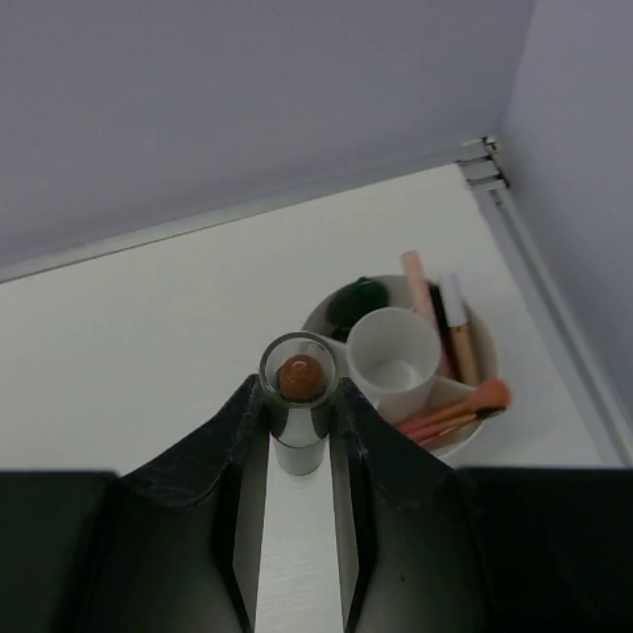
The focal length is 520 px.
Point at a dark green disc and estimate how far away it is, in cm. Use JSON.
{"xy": [354, 303], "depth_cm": 40.5}
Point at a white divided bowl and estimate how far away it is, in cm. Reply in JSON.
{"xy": [480, 330], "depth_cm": 37.3}
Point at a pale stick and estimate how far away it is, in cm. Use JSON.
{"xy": [451, 310], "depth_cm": 37.8}
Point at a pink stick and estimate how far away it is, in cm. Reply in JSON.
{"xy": [417, 284], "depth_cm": 37.2}
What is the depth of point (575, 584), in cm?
2.9
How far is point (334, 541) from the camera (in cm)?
40.3
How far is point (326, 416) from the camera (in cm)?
12.5
